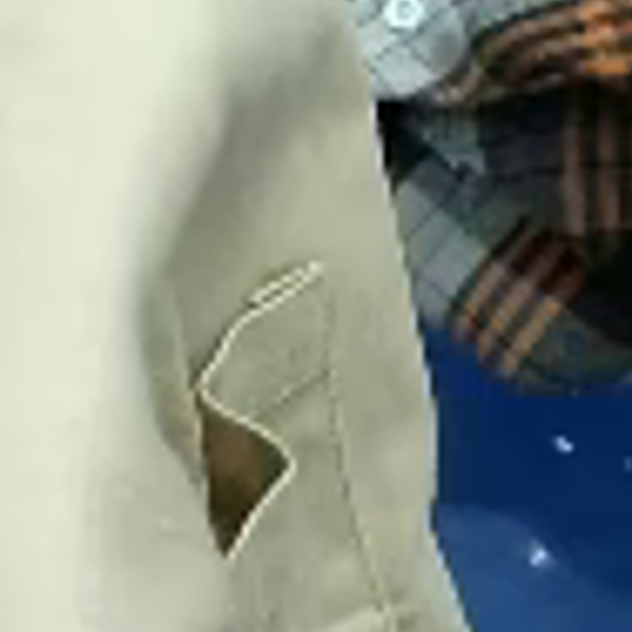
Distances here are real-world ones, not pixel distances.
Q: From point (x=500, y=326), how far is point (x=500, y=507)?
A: 6.9 cm
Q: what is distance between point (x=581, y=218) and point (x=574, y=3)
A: 7.9 cm
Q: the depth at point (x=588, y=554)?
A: 51.6 cm
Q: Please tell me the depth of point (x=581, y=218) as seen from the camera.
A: 56.5 cm
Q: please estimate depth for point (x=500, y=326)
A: 56.3 cm
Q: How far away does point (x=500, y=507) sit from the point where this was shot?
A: 52.9 cm
